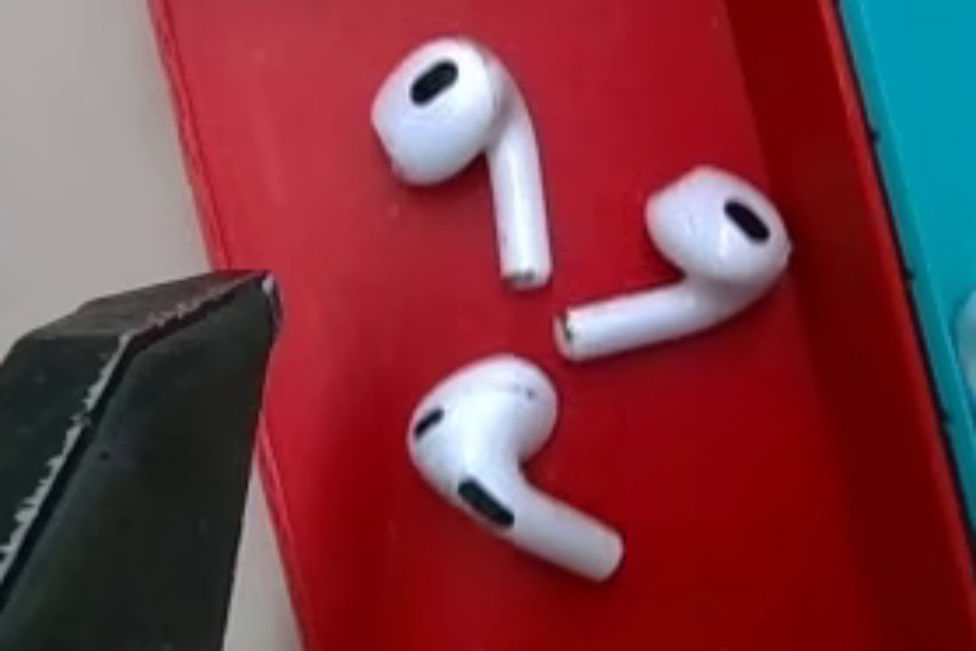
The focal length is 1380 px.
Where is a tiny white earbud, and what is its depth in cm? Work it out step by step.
Location: (442, 110)
Edges: (397, 67), (543, 213)
Span in the image = √((543 − 397)² + (213 − 67)²) = 206 px
Actual span ≈ 2.5 cm
Distance = focal length × actual span / span in the image = 1380 × 2.5 / 206 = 16.7 cm
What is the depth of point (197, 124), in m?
0.17
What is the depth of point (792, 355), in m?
0.18
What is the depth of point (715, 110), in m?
0.18
